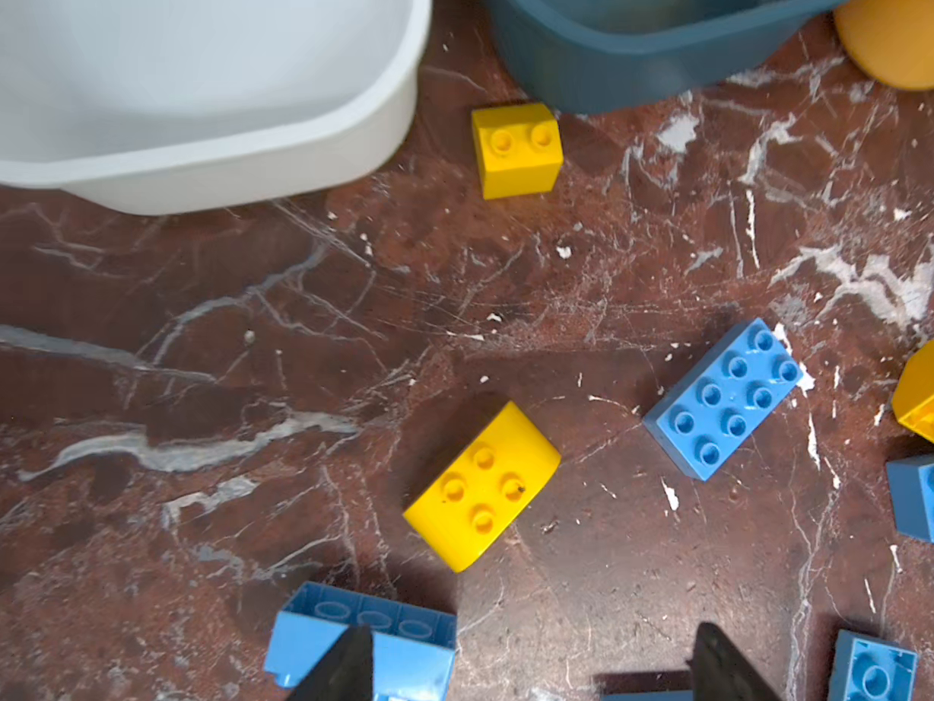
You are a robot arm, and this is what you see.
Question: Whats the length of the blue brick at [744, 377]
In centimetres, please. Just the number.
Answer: 6.7

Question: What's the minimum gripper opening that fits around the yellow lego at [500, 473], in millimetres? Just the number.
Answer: 32

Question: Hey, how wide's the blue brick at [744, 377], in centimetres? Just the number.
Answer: 3.4

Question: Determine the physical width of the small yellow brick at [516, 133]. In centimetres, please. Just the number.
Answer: 3.3

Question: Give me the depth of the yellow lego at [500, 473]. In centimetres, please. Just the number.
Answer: 20.3

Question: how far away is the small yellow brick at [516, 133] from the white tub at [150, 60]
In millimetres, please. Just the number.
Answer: 155

